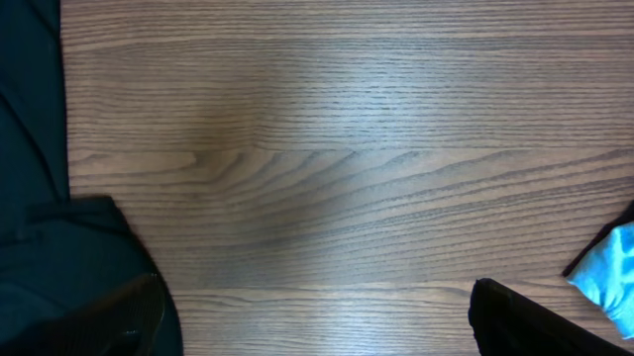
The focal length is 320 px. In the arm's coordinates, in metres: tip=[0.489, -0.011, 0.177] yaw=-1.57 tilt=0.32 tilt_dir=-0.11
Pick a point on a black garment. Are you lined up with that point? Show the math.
Black garment: at (73, 255)
Spot straight below the gripper: (309, 189)
Error right in the image ≈ -0.195 m
Error up in the image ≈ -0.056 m
Image right, in the arm's axes = (cos(yaw), sin(yaw)) = (cos(-1.57), sin(-1.57)) = (0.001, -1.000)
Image up, in the arm's axes = (-sin(yaw), cos(yaw)) = (1.000, 0.001)
Move = error right · image right + error up · image up = -0.195 · (0.001, -1.000) + (-0.056) · (1.000, 0.001) = (-0.056, 0.195) m
New position = tip + move = (0.489, -0.011) + (-0.056, 0.195) = (0.433, 0.184) m
Distance to move = √((-0.056)² + 0.195²) = 0.203 m
Lined up (within 0.02 m)? 0.203 ≥ 0.02, so no
